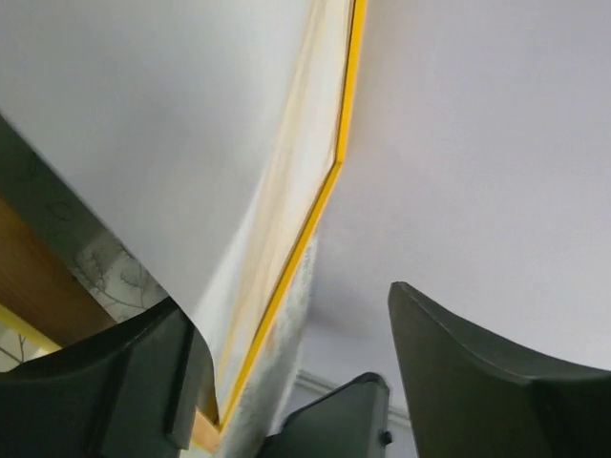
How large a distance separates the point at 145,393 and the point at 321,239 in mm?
553

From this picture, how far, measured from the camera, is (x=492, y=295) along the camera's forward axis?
58.6 centimetres

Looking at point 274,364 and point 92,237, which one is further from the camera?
point 274,364

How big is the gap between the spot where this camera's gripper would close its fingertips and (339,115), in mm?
309

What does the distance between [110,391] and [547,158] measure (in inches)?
17.92

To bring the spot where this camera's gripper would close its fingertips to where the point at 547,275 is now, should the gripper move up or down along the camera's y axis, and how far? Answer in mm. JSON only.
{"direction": "down", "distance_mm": 39}

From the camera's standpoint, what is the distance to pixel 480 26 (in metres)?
0.35

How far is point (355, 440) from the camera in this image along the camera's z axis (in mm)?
556

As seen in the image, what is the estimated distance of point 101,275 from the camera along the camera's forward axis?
14.5 centimetres

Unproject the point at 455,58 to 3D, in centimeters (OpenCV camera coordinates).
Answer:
(13.9, -15.8, 38.0)

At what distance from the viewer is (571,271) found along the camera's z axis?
1.656 feet

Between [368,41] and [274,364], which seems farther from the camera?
[274,364]

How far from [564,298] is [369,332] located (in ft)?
1.13

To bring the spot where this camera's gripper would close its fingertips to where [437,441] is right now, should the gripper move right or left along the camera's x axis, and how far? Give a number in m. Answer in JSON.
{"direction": "right", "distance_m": 0.032}

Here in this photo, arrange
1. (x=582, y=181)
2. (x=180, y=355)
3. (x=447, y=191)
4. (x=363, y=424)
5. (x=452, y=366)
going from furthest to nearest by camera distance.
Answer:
(x=363, y=424), (x=447, y=191), (x=582, y=181), (x=180, y=355), (x=452, y=366)

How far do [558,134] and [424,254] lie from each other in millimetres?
237

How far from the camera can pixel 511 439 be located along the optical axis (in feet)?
0.20

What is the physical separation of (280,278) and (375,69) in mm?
231

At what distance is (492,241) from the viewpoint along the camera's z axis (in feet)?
1.70

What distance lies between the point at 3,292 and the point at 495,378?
0.379ft

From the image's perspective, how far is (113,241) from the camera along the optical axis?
0.477ft

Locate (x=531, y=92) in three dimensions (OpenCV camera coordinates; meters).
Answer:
(0.208, -0.126, 0.376)

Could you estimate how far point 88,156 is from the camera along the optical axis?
12.0 cm

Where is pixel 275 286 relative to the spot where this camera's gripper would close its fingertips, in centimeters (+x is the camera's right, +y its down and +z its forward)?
(-2.6, 3.3, 23.2)

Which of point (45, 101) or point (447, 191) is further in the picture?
point (447, 191)

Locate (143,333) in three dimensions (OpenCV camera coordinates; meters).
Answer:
(-0.036, 0.023, 0.091)

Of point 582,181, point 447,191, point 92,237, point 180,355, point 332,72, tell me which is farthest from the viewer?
point 447,191
